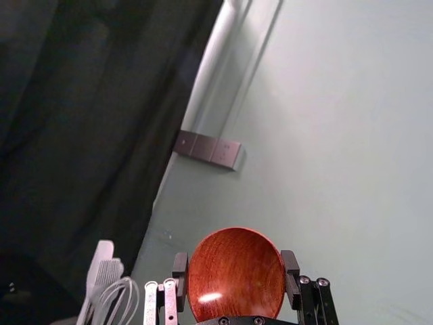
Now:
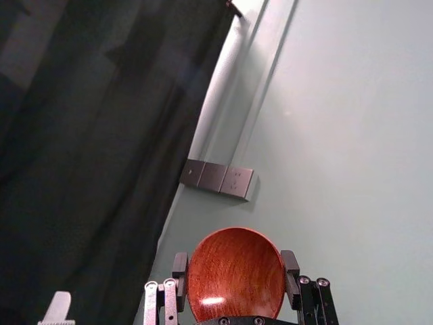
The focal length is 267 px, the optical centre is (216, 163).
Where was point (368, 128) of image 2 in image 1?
[342, 113]
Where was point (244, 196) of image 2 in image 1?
[232, 167]
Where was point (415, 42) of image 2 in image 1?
[391, 35]
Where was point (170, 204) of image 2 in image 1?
[164, 170]
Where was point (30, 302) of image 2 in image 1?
[44, 251]
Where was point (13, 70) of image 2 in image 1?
[19, 43]
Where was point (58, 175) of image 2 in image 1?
[64, 143]
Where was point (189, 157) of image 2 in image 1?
[182, 128]
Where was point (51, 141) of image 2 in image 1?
[56, 111]
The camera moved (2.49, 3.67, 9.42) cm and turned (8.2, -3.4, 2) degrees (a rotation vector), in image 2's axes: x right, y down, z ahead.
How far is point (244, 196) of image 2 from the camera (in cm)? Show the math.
Match in image 1: (232, 167)
Lens distortion: small
Without the rotation = (232, 167) rotated by (-8.2, 3.4, -2) degrees = (249, 205)
Shift in y = 205 - 196 = 9 px, too small to triangulate
Depth by eye ≈ 74.6 cm
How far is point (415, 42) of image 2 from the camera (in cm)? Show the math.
Match in image 1: (391, 35)
Lens distortion: small
Without the rotation = (391, 35) rotated by (-8.2, 3.4, -2) degrees = (399, 69)
Shift in y = 69 - 42 = 27 px
Pixels from centre = 69 - 163 = -94 px
Depth = (focal length * move down - pixels from centre * move ahead) / shift = (267 * 3.67 - (-94) * 9.42) / 27 = (979.89 - (-885.48)) / 27 = 1865.37 / 27 = 69.1 cm
